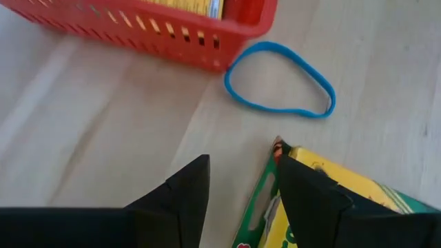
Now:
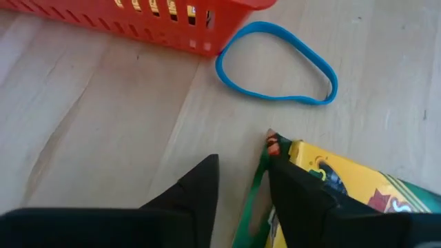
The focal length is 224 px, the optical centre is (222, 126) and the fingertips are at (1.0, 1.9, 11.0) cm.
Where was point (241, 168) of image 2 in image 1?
[244, 170]
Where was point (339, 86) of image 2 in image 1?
[338, 101]
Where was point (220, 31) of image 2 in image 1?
[227, 52]
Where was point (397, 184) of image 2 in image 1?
[391, 193]
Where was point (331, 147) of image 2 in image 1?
[328, 155]
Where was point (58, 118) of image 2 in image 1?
[88, 121]
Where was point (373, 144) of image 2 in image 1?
[370, 155]
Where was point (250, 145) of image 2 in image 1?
[254, 150]
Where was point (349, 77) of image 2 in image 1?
[349, 94]
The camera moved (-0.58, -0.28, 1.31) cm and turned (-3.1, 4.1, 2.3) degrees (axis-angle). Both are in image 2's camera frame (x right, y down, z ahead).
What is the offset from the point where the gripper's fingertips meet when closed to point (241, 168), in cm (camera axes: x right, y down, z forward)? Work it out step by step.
Same point in image 1: (244, 170)
Lens distortion: small
Without the rotation = (244, 170) rotated by (3.1, -4.1, -2.3) degrees = (229, 157)
Parallax in x = 229 − 241 = -12 px
Pixels from centre = 229 − 222 = 7 px
Depth = (focal length × move right − pixels from centre × move ahead) / parallax = (224 × (-0.58) − 7 × 1.31) / (-12) = (-129.92 − 9.17) / (-12) = -139.09 / (-12) = 11.6 cm
Right of the camera = (x − centre x) × depth / focal length = (241 − 222) × 11.6 / 224 = 1.0 cm
Down from the camera = (y − centre y) × depth / focal length = (168 − 126) × 11.6 / 224 = 2.2 cm
From the fingertips = (right, down, depth) − fingertips = (1.0, 2.2, 11.6) − (1.0, 1.9, 11.0) = (0.0, 0.3, 0.6) cm
Would closing now pinch that exact spot? maybe
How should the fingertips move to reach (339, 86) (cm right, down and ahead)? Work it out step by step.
Same point in image 1: (338, 101)
Lens distortion: small
Without the rotation = (338, 101) rotated by (3.1, -4.1, -2.3) degrees = (318, 85)
Parallax in x = 318 − 339 = -21 px
Pixels from centre = 318 − 222 = 96 px
Depth = (focal length × move right − pixels from centre × move ahead) / parallax = (224 × (-0.58) − 96 × 1.31) / (-21) = (-129.92 − 125.76) / (-21) = -255.68 / (-21) = 12.2 cm
Right of the camera = (x − centre x) × depth / focal length = (339 − 222) × 12.2 / 224 = 6.4 cm
Down from the camera = (y − centre y) × depth / focal length = (86 − 126) × 12.2 / 224 = -2.2 cm
From the fingertips = (right, down, depth) − fingertips = (6.4, -2.2, 12.2) − (1.0, 1.9, 11.0) = (5.4, -4.1, 1.2) cm
Would closing now pinch that exact spot? no
